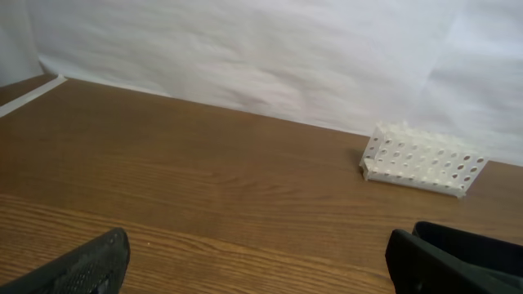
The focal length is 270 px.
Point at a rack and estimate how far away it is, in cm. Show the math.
Location: (423, 159)
Opposite edges: (418, 188), (429, 133)
Size in the image = √((429 - 418)² + (188 - 133)²) = 56 px
Actual size ≈ 10.0 cm
Depth = focal length · actual size / size in the image = 270 · 10.0 / 56 = 48.2 cm
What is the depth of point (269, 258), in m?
0.301
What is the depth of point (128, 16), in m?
0.557
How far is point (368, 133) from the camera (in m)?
0.631
